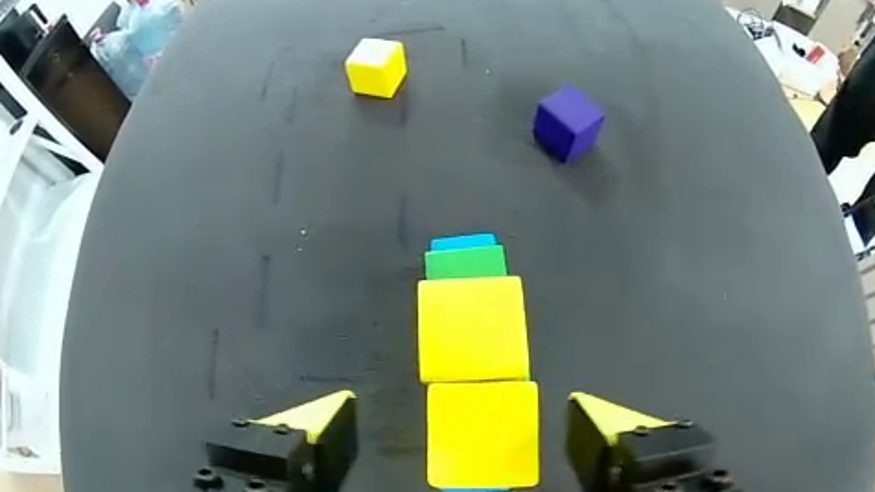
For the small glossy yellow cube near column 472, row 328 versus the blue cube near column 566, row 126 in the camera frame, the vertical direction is down.
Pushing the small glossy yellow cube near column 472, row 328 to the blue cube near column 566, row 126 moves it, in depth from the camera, farther
